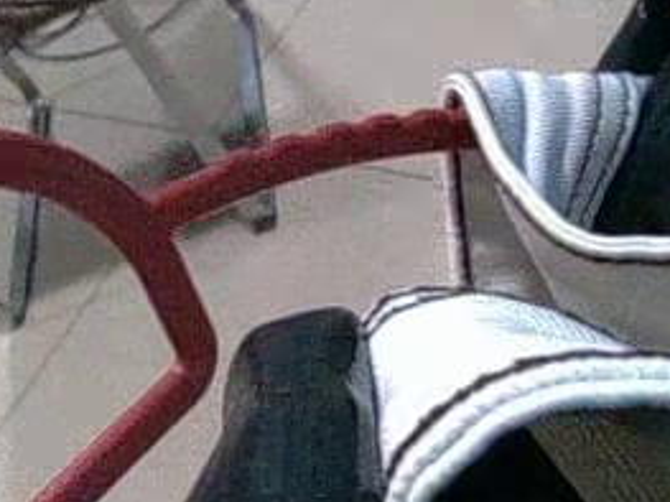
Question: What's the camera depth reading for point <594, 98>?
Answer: 16.0 cm.

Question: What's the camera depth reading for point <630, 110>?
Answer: 16.5 cm.

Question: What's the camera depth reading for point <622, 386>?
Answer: 6.7 cm.

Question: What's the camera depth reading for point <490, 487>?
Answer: 6.6 cm.

